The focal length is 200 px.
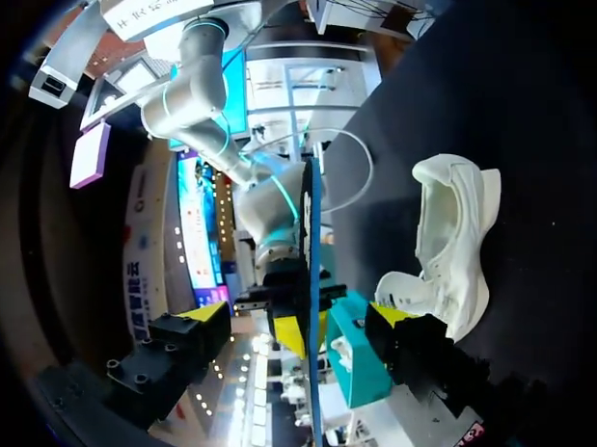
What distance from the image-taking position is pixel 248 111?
1.393m

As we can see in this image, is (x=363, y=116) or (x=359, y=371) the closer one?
(x=359, y=371)

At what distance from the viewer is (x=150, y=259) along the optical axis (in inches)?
181.93

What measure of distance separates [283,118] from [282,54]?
221.5 cm

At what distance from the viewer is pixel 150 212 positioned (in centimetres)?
474.4

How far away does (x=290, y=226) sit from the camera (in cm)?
40.2

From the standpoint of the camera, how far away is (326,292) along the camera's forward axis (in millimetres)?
242

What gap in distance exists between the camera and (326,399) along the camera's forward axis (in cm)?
107.9

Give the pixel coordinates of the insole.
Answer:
[312,272]

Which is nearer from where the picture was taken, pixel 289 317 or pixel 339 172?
pixel 289 317

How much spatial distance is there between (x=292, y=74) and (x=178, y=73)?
278.9cm

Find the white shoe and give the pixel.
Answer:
[454, 243]

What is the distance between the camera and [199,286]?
21.521 ft

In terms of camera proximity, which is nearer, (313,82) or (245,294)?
(245,294)

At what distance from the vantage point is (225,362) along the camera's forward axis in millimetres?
5842

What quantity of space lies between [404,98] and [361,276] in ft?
1.997

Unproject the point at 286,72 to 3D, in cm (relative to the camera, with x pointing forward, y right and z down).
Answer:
(198.4, -14.0, -183.4)

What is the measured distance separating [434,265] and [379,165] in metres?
0.372

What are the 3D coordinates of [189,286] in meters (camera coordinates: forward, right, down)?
(6.397, -3.951, 2.268)
